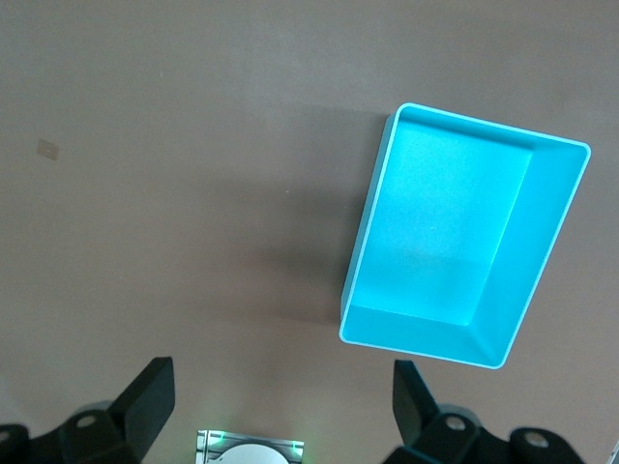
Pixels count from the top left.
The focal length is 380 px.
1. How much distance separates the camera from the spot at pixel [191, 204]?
~56.1 centimeters
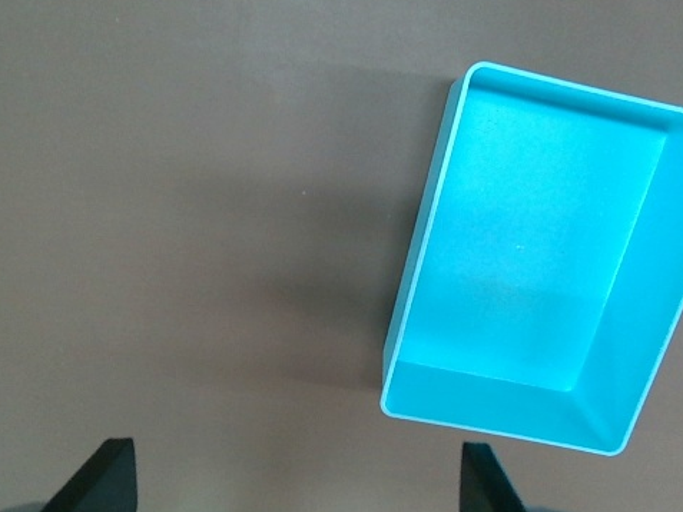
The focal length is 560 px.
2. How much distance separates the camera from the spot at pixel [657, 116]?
~48.9 centimeters
